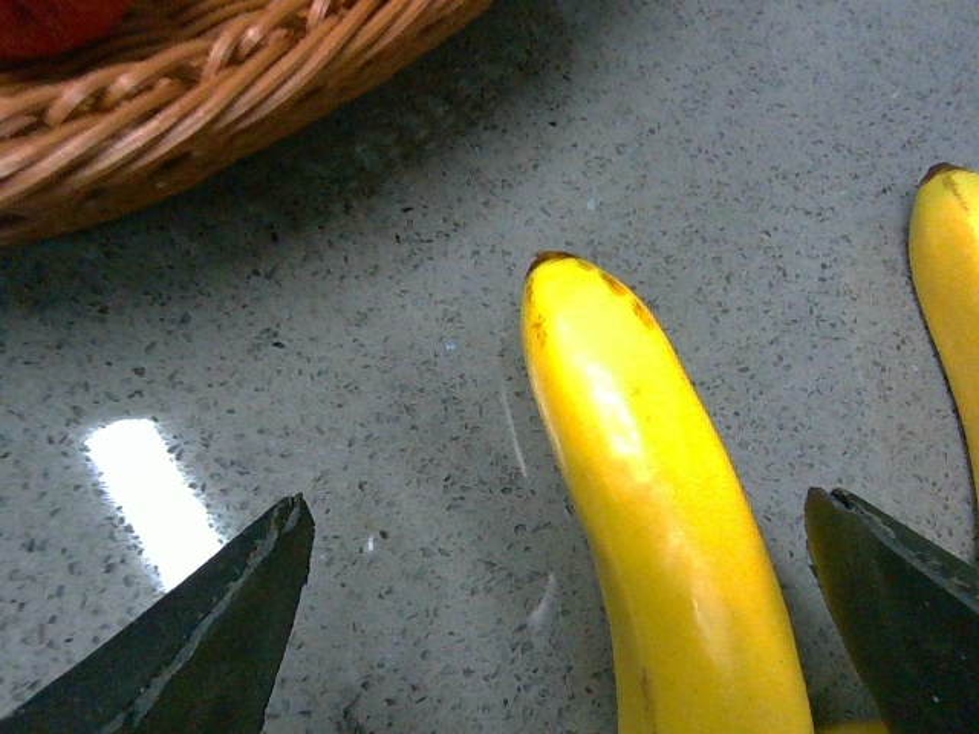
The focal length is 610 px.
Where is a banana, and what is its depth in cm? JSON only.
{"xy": [705, 656], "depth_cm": 11.8}
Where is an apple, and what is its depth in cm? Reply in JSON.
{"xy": [39, 29], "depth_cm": 12.8}
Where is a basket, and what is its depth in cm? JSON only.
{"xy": [113, 126], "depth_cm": 11.0}
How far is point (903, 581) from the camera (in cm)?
7.7
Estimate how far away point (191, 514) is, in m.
0.143
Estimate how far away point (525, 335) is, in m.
0.147
